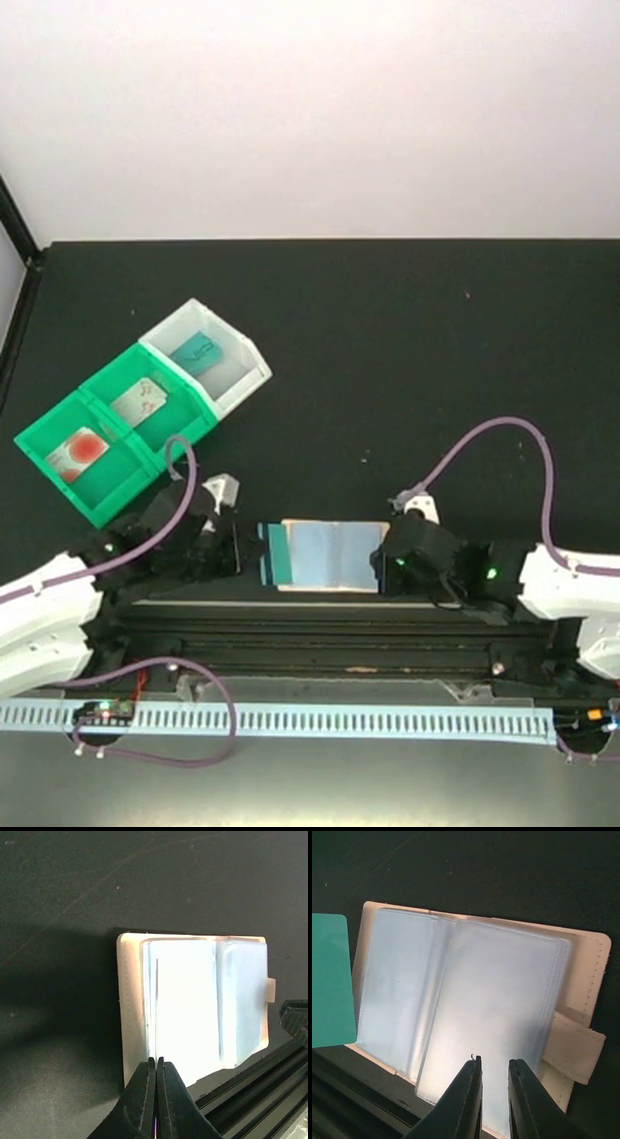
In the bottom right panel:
Query: Are the gripper fingertips closer than 30 centimetres to the card located at column 317, row 979? Return a boolean.
Result: true
